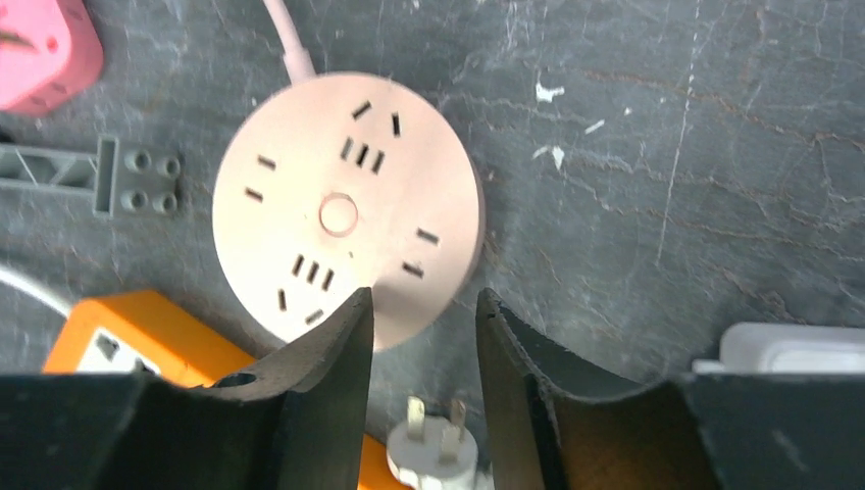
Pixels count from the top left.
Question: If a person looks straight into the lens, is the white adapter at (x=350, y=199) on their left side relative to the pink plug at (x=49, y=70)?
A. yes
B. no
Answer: A

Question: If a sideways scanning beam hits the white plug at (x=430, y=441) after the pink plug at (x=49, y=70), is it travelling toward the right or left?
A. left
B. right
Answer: B

